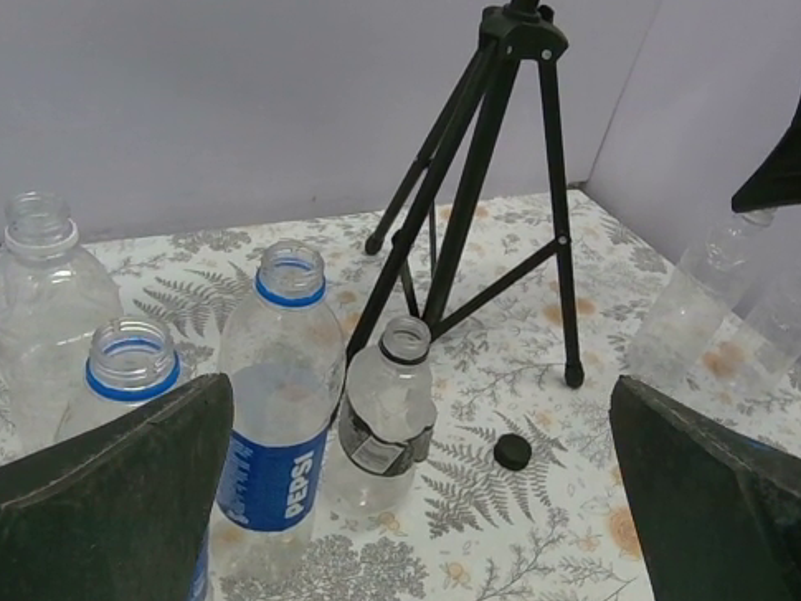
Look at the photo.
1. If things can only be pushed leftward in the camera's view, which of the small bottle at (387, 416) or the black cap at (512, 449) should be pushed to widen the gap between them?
the small bottle
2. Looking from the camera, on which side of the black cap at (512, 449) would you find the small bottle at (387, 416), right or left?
left
